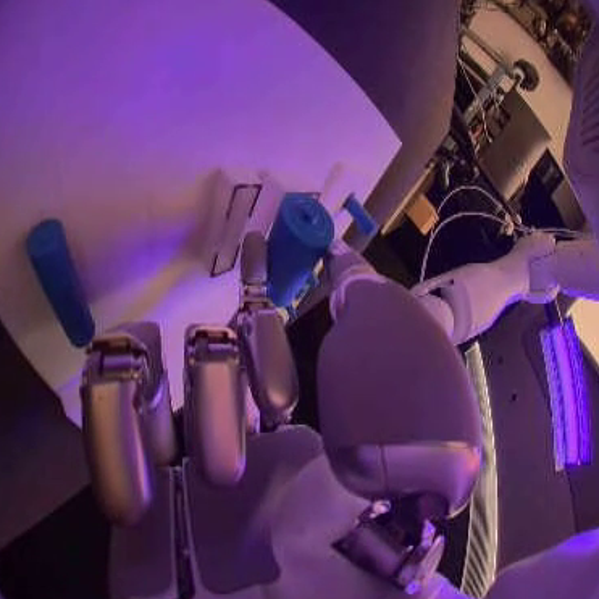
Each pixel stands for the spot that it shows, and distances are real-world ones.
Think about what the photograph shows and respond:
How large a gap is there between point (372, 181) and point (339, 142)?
14.3 cm

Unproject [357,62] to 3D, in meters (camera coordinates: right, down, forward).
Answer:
(0.038, -0.123, 0.106)

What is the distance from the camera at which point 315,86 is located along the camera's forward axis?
101mm

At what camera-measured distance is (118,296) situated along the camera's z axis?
9.2cm

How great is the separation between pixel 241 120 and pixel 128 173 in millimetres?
53

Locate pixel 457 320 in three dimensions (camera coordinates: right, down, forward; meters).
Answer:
(0.266, 0.028, 0.310)

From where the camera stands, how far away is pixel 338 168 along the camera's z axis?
185mm

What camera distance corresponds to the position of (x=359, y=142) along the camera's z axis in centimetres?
18.0

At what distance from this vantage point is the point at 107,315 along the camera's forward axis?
0.302ft

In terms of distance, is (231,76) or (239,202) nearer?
(231,76)

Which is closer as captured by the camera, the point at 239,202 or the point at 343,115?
the point at 239,202

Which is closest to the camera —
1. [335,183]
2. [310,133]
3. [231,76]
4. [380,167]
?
[231,76]

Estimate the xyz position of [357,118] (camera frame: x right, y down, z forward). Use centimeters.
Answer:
(4.8, -11.8, 15.1)

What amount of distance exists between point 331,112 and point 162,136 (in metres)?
0.109

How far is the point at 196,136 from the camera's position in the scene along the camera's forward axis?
0.075 metres

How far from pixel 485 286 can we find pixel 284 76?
1.382ft

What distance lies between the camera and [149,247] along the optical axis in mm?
92

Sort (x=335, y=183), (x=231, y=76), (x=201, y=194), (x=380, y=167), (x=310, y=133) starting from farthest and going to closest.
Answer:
1. (x=380, y=167)
2. (x=335, y=183)
3. (x=310, y=133)
4. (x=201, y=194)
5. (x=231, y=76)

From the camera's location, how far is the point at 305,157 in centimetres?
14.1

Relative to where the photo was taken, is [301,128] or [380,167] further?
[380,167]

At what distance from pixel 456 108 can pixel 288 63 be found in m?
0.698

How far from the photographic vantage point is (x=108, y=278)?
8.1 centimetres

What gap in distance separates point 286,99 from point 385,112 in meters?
0.138
